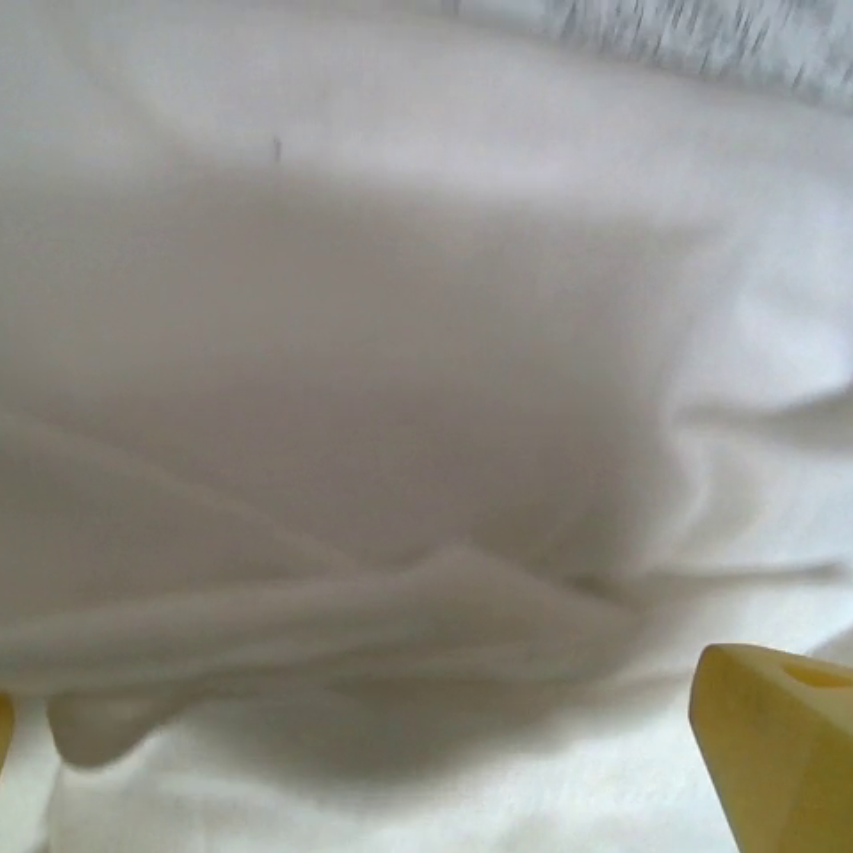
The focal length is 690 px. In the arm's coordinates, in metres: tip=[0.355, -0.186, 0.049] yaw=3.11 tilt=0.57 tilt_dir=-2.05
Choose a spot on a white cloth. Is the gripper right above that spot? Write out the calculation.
White cloth: pixel (119, 256)
Where the gripper would land: (300, 628)
Offset right in the image ≈ -0.032 m
Offset up in the image ≈ 0.065 m
Image right, in the arm's axes = (cos(yaw), sin(yaw)) = (cos(3.11), sin(3.11)) = (-1.000, 0.032)
Image up, in the arm's axes = (-sin(yaw), cos(yaw)) = (-0.032, -1.000)
Move = offset right × image right + offset up × image up = -0.032 × (-1.000, 0.032) + 0.065 × (-0.032, -1.000) = (0.030, -0.066) m
Target = tip + move = (0.355, -0.186) + (0.030, -0.066) = (0.385, -0.252) m
Distance to move = √(0.030² + (-0.066)²) = 0.072 m
Lined up (within 0.02 m)? 0.072 ≥ 0.02, so no
